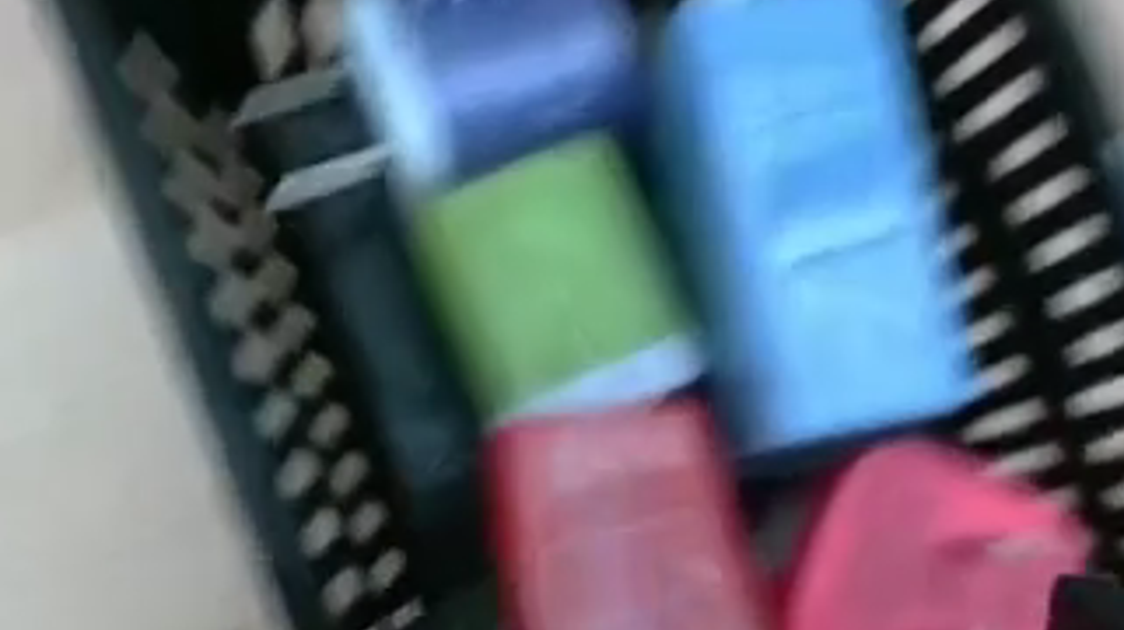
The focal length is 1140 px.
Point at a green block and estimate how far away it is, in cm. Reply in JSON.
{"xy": [537, 243], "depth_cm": 14.3}
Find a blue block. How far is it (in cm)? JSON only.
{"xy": [793, 138], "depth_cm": 13.9}
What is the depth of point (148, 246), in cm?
11.6
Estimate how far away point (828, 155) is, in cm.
13.9
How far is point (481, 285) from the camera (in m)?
0.143
